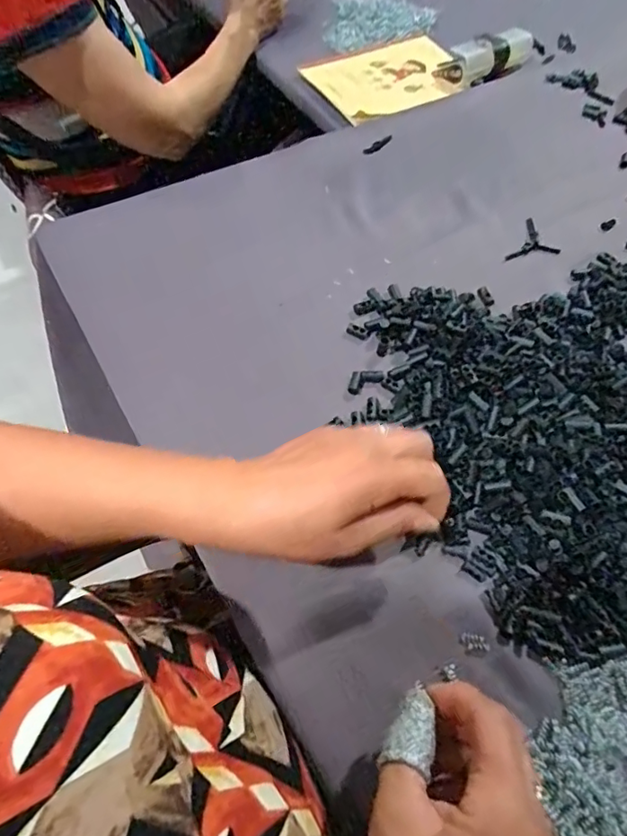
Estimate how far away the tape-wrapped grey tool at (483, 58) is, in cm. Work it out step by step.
Edge pixels: (433, 76), (535, 40)
Actual span parallel to the image plane ≈ 14.2 cm
Apparent span = sqrt((535 - 433)^2 + (76 - 40)^2) = 108 px
Focal length ≈ 510 px
Depth = focal length * actual span / apparent span = 510 * 14.2 / 108 = 67.1 cm
